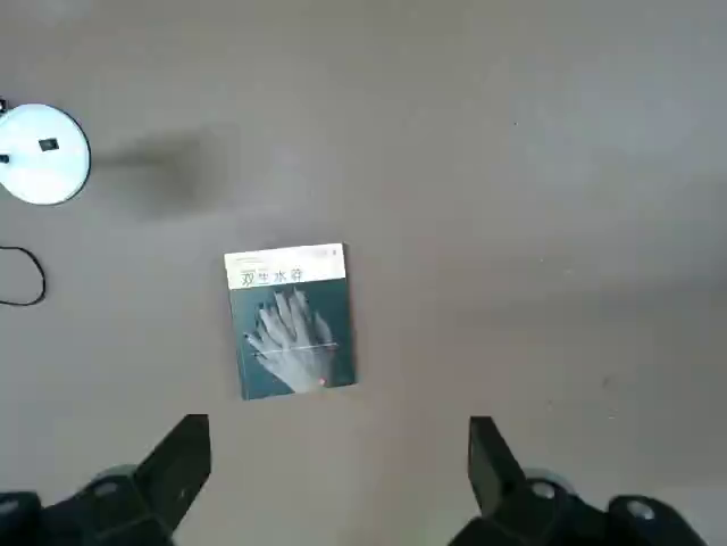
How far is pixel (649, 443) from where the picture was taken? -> About 25.9 in.
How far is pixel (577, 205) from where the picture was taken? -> About 24.2 in.
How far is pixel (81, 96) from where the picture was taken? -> About 24.2 in.
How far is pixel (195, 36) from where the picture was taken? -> About 23.6 in.
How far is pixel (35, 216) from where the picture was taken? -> About 25.2 in.
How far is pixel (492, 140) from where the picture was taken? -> About 23.9 in.
